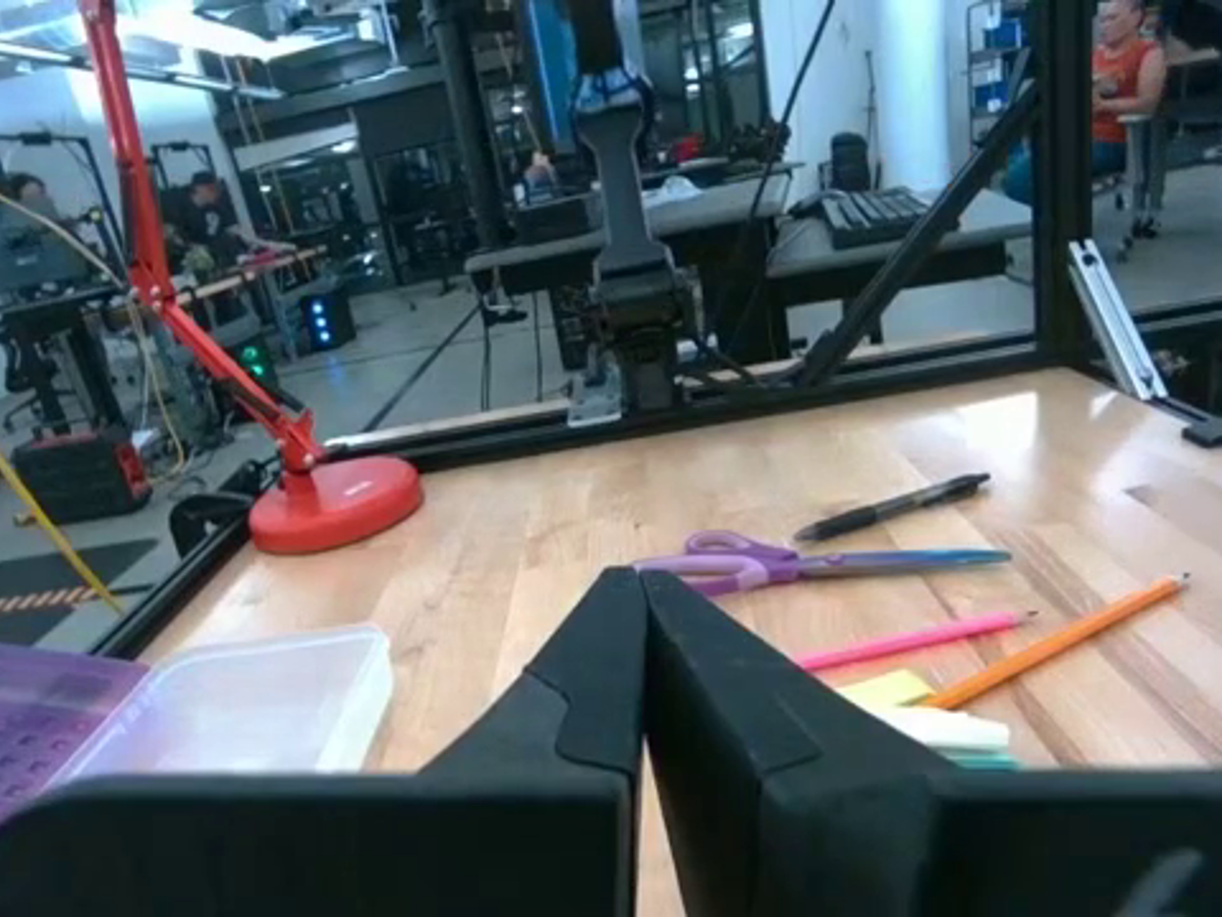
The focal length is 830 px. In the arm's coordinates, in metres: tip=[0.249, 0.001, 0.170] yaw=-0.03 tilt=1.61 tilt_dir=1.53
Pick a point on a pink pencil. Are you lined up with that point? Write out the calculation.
Pink pencil: at (999, 622)
Going straight down, the gripper lands: below the picture
Offset right in the picture ≈ 0.164 m
Offset up in the picture ≈ 0.250 m
Picture right, in the arm's axes = (cos(yaw), sin(yaw)) = (cos(-0.03), sin(-0.03)) = (1.000, -0.030)
Picture up, in the arm's axes = (-sin(yaw), cos(yaw)) = (0.030, 1.000)
Move = offset right × picture right + offset up × picture up = 0.164 × (1.000, -0.030) + 0.250 × (0.030, 1.000) = (0.172, 0.245) m
Target = tip + move = (0.249, 0.001) + (0.172, 0.245) = (0.421, 0.246) m
Length of the move = √(0.172² + 0.245²) = 0.299 m
Lined up (within 0.02 m)? 0.299 ≥ 0.02, so no
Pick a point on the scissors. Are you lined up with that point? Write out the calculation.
Scissors: at (726, 564)
Going straight down, the gripper lands: below the picture
Offset right in the picture ≈ 0.053 m
Offset up in the picture ≈ 0.348 m
Picture right, in the arm's axes = (cos(yaw), sin(yaw)) = (cos(-0.03), sin(-0.03)) = (1.000, -0.030)
Picture up, in the arm's axes = (-sin(yaw), cos(yaw)) = (0.030, 1.000)
Move = offset right × picture right + offset up × picture up = 0.053 × (1.000, -0.030) + 0.348 × (0.030, 1.000) = (0.063, 0.346) m
Target = tip + move = (0.249, 0.001) + (0.063, 0.346) = (0.312, 0.347) m
Length of the move = √(0.063² + 0.346²) = 0.352 m
Lined up (within 0.02 m)? 0.352 ≥ 0.02, so no
